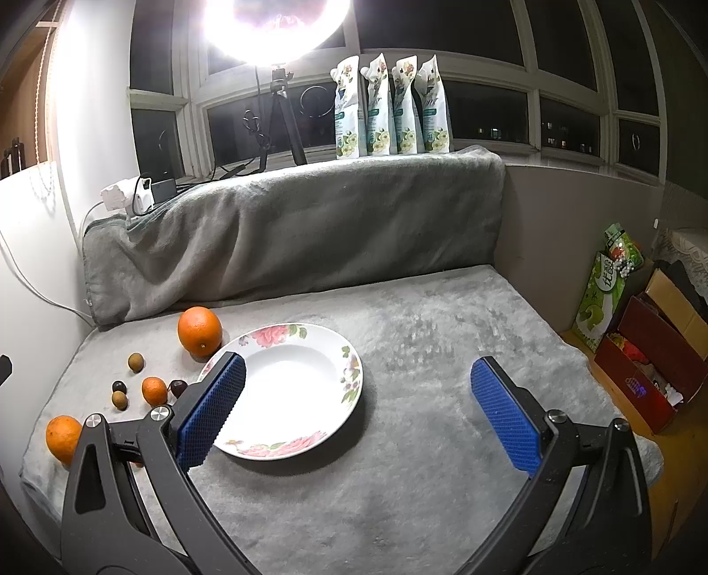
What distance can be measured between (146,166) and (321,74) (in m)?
0.769

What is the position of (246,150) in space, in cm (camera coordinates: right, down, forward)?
(-49.4, -58.0, 105.2)

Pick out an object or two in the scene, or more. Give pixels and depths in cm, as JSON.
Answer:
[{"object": "flowered white plate", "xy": [349, 367], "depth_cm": 26.2}]

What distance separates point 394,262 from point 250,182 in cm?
25.6

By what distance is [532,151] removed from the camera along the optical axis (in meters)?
1.055

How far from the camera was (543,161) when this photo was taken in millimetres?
1076

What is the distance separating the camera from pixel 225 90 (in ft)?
2.740

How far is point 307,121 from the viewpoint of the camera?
1.029 meters

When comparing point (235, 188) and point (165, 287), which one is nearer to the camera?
point (235, 188)

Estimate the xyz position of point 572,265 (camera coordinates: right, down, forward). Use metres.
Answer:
(0.506, -0.033, 0.490)

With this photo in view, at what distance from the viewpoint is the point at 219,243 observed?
37.9 cm

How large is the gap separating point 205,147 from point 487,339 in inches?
48.17

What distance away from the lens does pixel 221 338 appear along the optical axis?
12.53 inches

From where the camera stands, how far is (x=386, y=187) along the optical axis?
1.240 ft

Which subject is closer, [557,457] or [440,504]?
[557,457]

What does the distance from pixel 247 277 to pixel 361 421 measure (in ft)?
0.953

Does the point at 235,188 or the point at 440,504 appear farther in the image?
the point at 235,188

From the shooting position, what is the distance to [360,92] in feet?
1.464
